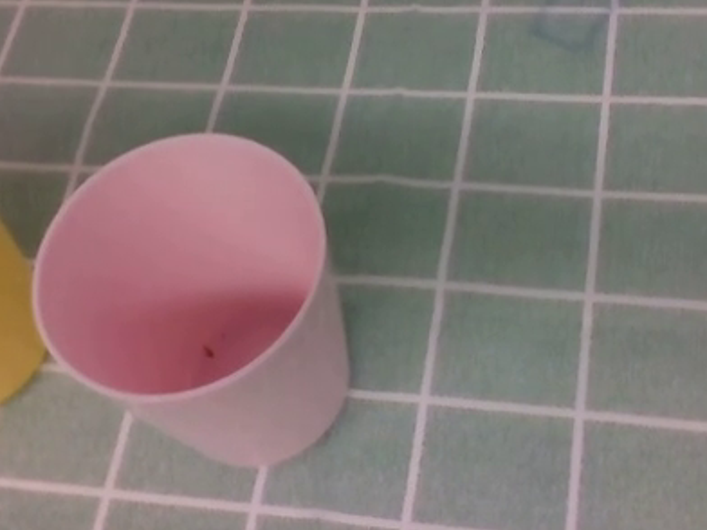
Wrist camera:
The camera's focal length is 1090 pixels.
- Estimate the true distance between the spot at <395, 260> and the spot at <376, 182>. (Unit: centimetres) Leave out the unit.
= 3.5
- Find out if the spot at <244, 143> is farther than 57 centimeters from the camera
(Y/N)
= N
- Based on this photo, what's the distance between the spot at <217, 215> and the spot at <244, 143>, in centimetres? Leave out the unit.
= 3.5
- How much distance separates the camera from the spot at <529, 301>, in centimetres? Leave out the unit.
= 37.1
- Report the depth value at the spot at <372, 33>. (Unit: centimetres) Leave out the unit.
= 44.6
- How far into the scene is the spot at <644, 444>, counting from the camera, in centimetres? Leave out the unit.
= 34.0
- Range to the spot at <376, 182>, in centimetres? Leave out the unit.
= 40.7
